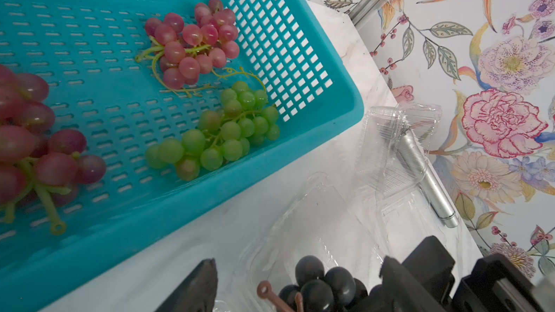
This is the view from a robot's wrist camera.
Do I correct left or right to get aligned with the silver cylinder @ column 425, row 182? right
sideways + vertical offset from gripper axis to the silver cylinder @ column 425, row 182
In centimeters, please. right: 24.8 centimeters, then down: 19.4 centimeters
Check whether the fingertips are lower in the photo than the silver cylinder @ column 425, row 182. yes
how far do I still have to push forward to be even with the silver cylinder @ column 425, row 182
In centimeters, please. about 31.9 centimeters
